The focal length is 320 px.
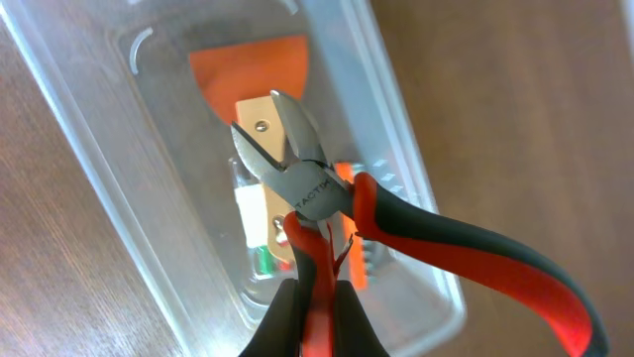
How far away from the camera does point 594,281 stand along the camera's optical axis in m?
0.369

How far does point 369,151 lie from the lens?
306mm

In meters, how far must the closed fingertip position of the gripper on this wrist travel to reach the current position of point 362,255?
0.225

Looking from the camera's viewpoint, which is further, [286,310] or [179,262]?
[179,262]

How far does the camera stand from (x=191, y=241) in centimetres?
29.5

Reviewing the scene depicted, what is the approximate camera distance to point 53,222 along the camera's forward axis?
27.7 cm

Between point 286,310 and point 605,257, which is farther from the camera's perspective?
point 605,257

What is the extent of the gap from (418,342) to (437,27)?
272mm

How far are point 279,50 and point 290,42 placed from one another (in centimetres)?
1.3

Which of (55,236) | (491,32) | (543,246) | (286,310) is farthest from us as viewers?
(543,246)

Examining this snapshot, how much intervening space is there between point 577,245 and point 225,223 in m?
0.385

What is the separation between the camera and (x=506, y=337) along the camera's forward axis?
0.361 metres

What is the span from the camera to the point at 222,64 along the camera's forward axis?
0.263 meters

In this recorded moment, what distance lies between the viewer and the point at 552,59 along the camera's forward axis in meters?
0.323

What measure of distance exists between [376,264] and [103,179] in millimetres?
265

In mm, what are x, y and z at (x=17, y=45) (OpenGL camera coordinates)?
(-237, 105, -254)

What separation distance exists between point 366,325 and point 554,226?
1.252 ft

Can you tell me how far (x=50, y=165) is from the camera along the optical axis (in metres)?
0.270

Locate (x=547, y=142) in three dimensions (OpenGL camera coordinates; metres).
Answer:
(0.245, 0.037, -0.335)

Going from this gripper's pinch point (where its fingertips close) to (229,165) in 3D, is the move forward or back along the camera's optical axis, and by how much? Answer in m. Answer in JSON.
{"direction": "forward", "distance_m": 0.195}

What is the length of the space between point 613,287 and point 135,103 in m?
0.548

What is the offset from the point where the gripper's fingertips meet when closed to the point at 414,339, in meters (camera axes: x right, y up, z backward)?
(0.074, -0.084, -0.140)

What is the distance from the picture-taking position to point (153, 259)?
29.3 cm

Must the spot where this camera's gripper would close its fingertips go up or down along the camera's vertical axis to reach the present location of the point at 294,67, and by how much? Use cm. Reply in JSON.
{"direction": "up", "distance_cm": 12.6}

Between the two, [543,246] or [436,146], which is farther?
[543,246]

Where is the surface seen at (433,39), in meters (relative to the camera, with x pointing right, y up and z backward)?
(0.112, 0.130, -0.300)

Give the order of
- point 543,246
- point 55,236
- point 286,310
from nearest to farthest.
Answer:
point 286,310, point 55,236, point 543,246
